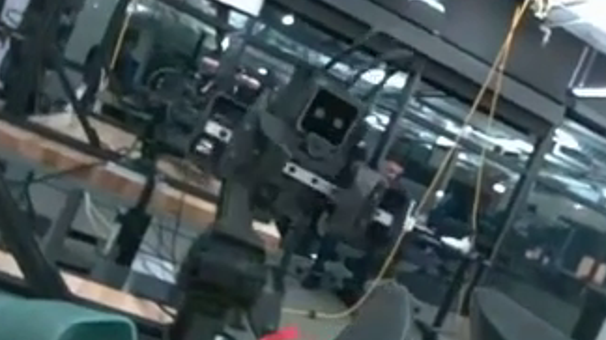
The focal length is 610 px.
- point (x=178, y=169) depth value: 1.830 m
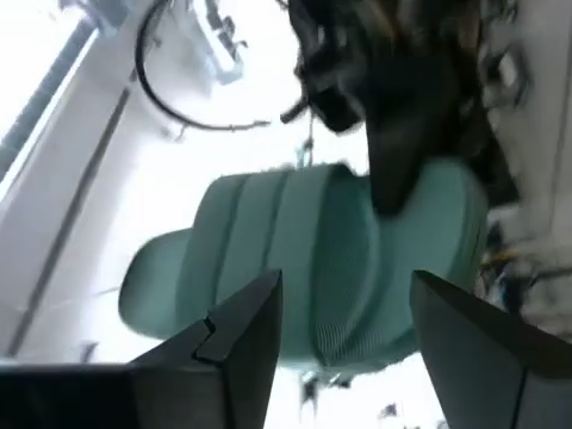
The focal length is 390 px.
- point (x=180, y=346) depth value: 0.065 m
